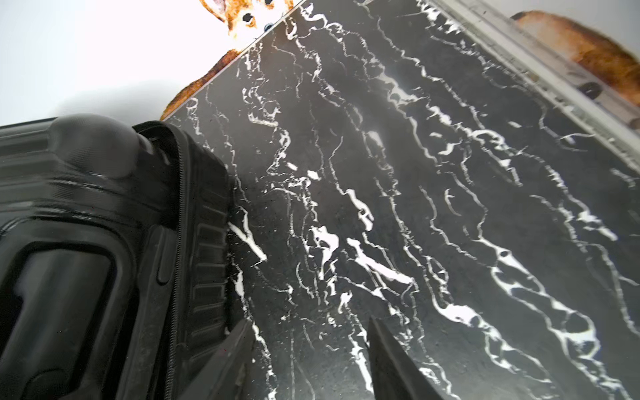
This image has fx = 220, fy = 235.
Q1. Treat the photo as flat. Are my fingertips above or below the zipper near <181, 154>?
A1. The fingertips appear below the zipper near <181, 154> in the photo.

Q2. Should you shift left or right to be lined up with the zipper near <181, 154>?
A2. Hmm, left.

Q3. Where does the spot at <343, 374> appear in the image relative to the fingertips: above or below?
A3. In the image, the spot at <343, 374> is below the fingertips.

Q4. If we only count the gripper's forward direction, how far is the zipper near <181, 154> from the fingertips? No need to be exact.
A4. Around 0.17 m forward.

